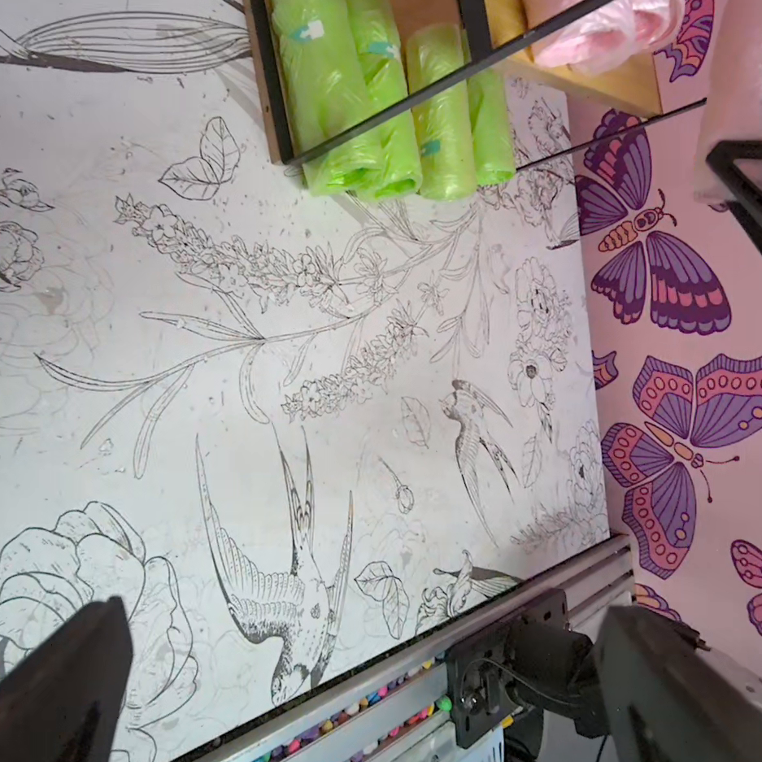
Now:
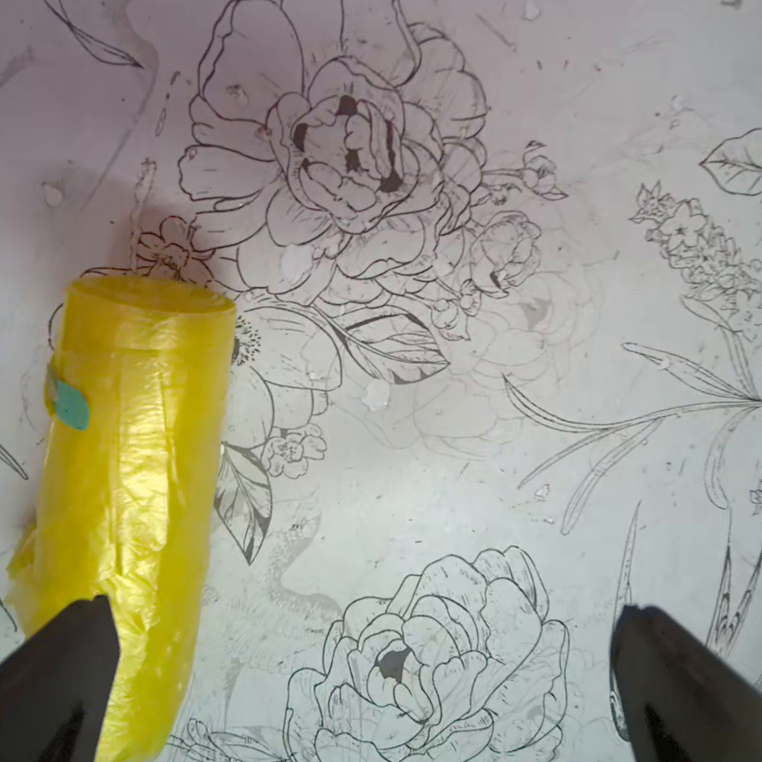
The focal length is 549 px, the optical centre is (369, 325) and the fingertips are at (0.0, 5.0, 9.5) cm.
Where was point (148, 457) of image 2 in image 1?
out of view
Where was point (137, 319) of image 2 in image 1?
out of view
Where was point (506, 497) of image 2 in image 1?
[70, 459]
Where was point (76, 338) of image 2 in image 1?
out of view
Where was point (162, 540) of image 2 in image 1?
out of view
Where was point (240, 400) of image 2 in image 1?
out of view
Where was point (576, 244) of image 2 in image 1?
[73, 242]
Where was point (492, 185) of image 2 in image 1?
out of view
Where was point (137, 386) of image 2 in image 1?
out of view
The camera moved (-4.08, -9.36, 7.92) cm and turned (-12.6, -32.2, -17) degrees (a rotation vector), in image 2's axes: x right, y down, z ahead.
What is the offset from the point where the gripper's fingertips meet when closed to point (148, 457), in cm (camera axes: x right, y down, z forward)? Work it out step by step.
Match in image 1: out of view, so can't triangulate
Depth by eye ~ 15.0 cm
Right of the camera ~ -6.0 cm
Down from the camera ~ 3.4 cm
Offset = (right, down, depth) - fingertips = (-6.0, 3.4, 15.0) - (0.0, 5.0, 9.5) = (-6.0, -1.6, 5.5) cm
Between the fingers? no
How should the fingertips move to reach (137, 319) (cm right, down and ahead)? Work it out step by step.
Match in image 1: out of view, so can't triangulate
Depth by eye ~ 14.3 cm
Right of the camera = (x - centre x) * depth / focal length = (137 - 369) * 14.3 / 549 = -6.0 cm
Down from the camera = (y - centre y) * depth / focal length = (319 - 325) * 14.3 / 549 = -0.2 cm
Offset = (right, down, depth) - fingertips = (-6.0, -0.2, 14.3) - (0.0, 5.0, 9.5) = (-6.0, -5.2, 4.8) cm
Between the fingers? no
